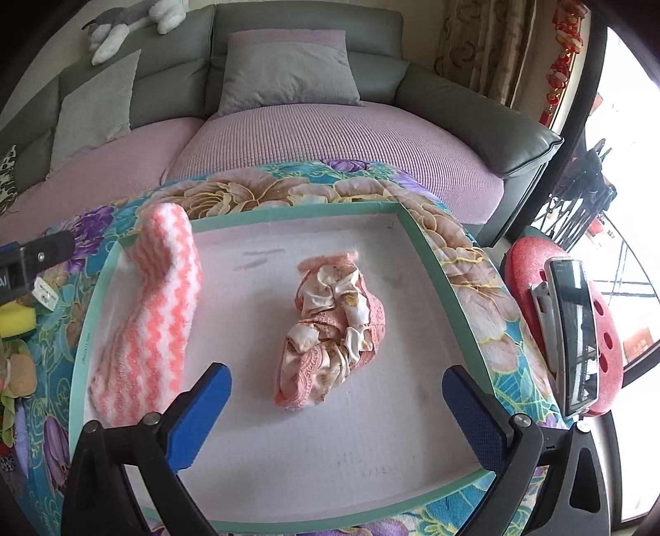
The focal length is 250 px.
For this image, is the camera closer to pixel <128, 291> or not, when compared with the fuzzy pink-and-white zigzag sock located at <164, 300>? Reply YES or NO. NO
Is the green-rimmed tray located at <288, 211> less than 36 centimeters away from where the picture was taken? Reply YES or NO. YES
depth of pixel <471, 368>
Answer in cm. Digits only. 14.7
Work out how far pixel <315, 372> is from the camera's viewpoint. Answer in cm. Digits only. 13.4
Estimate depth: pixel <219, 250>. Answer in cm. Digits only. 21.4
